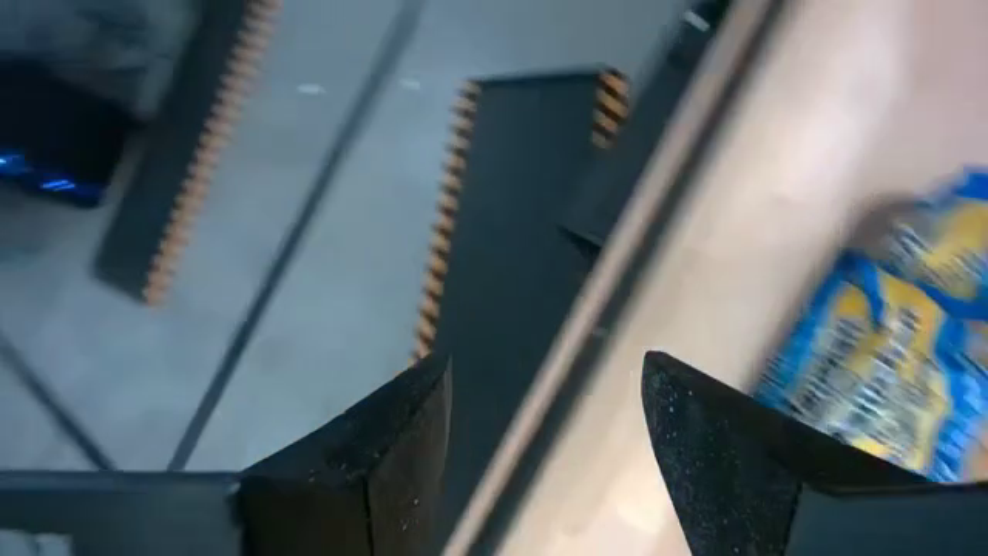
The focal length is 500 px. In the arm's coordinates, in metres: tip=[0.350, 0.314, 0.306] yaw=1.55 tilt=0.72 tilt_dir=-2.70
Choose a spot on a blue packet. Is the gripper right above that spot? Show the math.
Blue packet: pixel (896, 339)
Spot straight below the gripper: (660, 410)
Error right in the picture ≈ 0.127 m
Error up in the picture ≈ 0.031 m
Picture right, in the arm's axes = (cos(yaw), sin(yaw)) = (cos(1.55), sin(1.55)) = (0.021, 1.000)
Picture up, in the arm's axes = (-sin(yaw), cos(yaw)) = (-1.000, 0.021)
Move = error right × picture right + error up × picture up = 0.127 × (0.021, 1.000) + 0.031 × (-1.000, 0.021) = (-0.028, 0.128) m
New position = tip + move = (0.350, 0.314) + (-0.028, 0.128) = (0.322, 0.442) m
Distance to move = √((-0.028)² + 0.128²) = 0.131 m
Lined up (within 0.02 m)? 0.131 ≥ 0.02, so no
